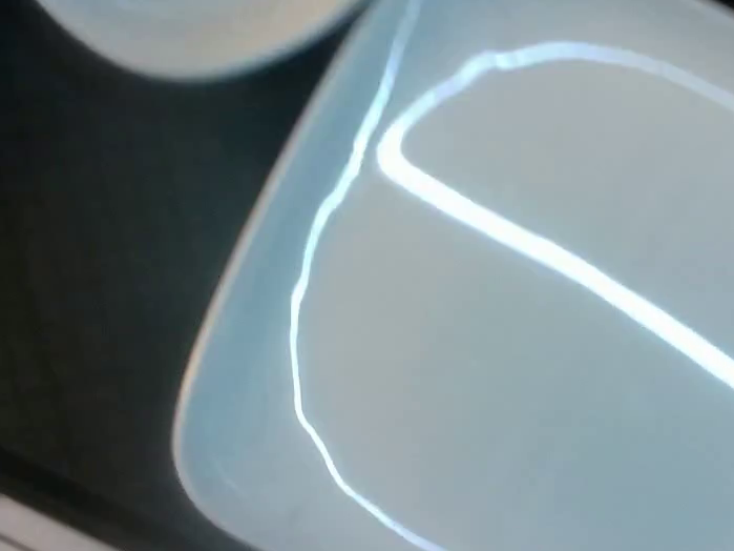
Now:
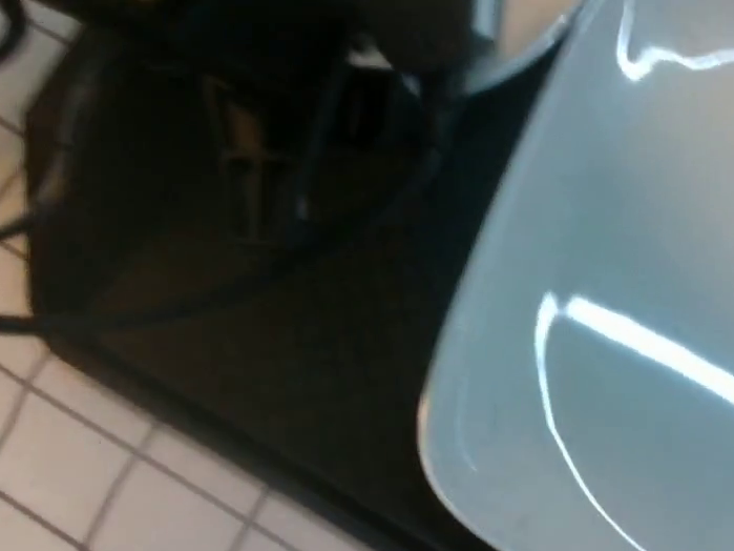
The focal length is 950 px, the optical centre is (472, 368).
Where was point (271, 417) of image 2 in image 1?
out of view
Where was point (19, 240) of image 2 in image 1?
out of view
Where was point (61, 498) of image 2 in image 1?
out of view
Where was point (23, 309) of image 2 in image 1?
out of view
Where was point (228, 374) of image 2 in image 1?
out of view
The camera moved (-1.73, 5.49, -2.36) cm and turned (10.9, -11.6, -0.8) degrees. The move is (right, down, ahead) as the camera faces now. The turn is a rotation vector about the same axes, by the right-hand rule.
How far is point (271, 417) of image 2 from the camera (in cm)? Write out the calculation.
Same point in image 1: out of view, so can't triangulate
Estimated depth ≈ 35.3 cm
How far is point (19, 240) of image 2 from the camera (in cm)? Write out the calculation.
Same point in image 1: out of view, so can't triangulate
Estimated depth ≈ 36.6 cm
